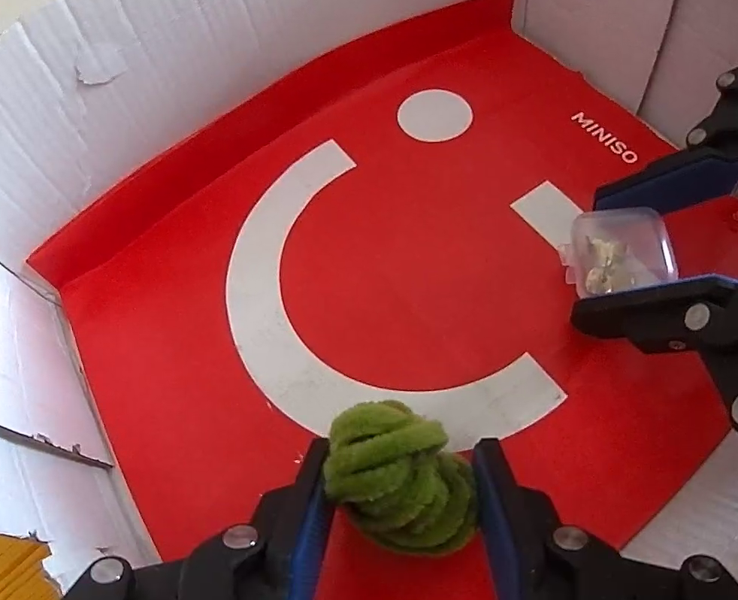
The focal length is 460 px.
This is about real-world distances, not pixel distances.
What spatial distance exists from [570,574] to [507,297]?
105 millimetres

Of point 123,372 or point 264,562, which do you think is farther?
point 123,372

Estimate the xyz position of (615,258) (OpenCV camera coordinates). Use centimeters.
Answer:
(7.8, -1.4, 13.2)

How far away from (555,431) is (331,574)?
0.086m

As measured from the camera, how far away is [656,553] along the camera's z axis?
0.373 feet

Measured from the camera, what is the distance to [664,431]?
12.8 centimetres

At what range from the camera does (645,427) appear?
0.427 feet

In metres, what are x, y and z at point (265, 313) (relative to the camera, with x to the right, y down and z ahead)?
(-0.038, 0.005, 0.166)

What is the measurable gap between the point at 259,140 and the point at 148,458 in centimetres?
14.2

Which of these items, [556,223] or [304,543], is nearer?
[304,543]

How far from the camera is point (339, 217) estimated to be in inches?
6.99

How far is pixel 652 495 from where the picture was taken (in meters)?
0.121

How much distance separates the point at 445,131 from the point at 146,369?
6.18 inches

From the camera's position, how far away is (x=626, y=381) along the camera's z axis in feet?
0.450

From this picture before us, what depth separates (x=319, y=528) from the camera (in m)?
0.092

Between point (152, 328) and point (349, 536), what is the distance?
0.360 ft

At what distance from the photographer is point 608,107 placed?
18.5 centimetres

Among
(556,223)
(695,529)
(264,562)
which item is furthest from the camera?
(556,223)

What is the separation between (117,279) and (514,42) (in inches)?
9.02

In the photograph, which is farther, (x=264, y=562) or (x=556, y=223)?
(x=556, y=223)

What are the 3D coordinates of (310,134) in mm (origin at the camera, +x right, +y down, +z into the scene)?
(-27, -75, 199)

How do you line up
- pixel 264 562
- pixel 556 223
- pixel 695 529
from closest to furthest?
pixel 264 562
pixel 695 529
pixel 556 223

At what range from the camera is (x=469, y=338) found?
5.95 inches
